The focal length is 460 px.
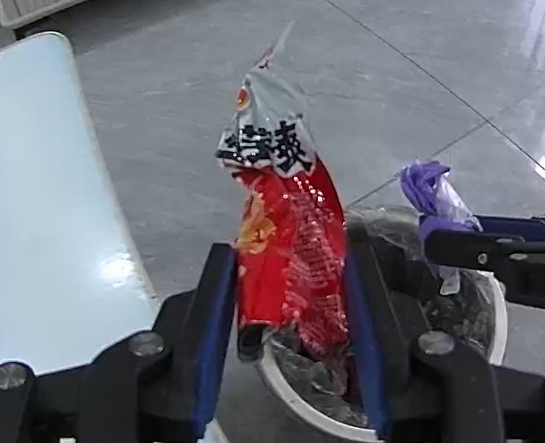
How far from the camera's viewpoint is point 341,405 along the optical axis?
0.391m

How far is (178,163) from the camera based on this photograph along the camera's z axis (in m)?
0.902

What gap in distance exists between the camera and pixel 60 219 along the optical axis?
266 millimetres

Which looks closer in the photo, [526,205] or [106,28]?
[526,205]

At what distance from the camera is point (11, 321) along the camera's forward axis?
22.8 cm

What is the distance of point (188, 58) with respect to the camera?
1.093 meters

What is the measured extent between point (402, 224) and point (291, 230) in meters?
0.358

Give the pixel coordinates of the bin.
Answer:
[478, 351]

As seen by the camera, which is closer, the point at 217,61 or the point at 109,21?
the point at 217,61

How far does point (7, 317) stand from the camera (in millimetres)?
230

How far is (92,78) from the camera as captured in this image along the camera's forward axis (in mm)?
1067

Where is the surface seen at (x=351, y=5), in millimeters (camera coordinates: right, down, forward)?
(227, -616, 1205)

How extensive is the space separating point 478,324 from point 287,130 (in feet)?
1.169

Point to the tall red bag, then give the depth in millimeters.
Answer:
(290, 253), 126 millimeters

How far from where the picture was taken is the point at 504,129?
2.984 ft

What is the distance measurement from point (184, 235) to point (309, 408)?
0.485 metres

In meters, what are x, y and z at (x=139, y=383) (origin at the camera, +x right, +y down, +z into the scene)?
(-0.023, 0.029, 0.075)

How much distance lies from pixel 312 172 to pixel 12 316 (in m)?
0.197

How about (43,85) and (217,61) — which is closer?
(43,85)
